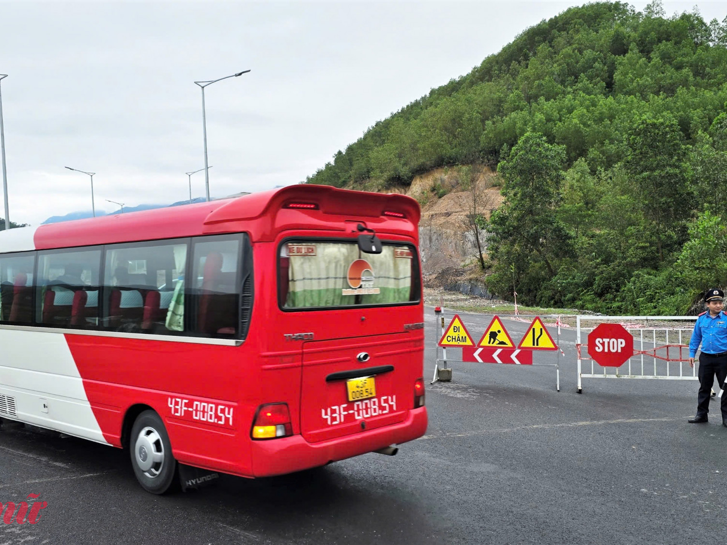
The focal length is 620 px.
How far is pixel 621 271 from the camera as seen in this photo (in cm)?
3506

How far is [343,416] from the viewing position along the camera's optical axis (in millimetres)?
5288

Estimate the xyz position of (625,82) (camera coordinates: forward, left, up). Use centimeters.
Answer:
(7813, -3329, 2419)

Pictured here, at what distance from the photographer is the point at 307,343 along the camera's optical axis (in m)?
5.02

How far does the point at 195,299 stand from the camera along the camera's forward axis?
531 centimetres

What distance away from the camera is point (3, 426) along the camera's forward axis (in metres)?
8.40

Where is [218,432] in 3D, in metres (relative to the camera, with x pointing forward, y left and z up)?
(5.03, 1.17, -1.30)

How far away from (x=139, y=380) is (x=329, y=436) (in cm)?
193

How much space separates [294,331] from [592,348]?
693 centimetres

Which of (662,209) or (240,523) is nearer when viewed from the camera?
(240,523)

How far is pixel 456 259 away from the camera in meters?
55.7

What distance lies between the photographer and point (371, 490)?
18.7 feet

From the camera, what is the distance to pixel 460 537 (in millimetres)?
4585

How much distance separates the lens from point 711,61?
78.2 m

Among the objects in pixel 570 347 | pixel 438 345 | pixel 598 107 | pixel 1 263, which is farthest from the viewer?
pixel 598 107

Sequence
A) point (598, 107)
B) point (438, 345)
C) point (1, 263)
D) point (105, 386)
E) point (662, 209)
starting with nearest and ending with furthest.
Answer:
1. point (105, 386)
2. point (1, 263)
3. point (438, 345)
4. point (662, 209)
5. point (598, 107)

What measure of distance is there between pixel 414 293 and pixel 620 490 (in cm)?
263

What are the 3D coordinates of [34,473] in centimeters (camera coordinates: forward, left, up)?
(638, 337, -206)

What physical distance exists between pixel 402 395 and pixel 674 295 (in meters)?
27.0

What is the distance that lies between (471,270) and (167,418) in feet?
156

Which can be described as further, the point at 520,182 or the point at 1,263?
the point at 520,182

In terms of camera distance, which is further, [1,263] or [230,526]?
[1,263]

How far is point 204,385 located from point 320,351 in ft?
3.33
